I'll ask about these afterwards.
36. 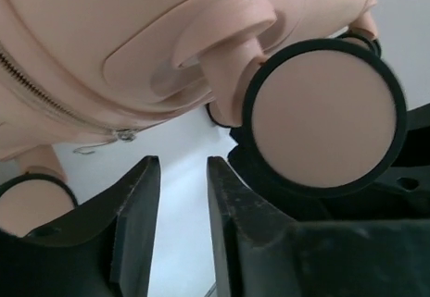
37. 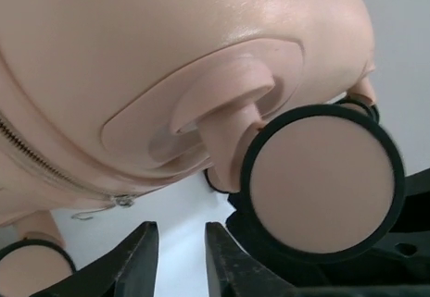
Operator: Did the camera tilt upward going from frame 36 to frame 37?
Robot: yes
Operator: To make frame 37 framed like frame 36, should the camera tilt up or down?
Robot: down
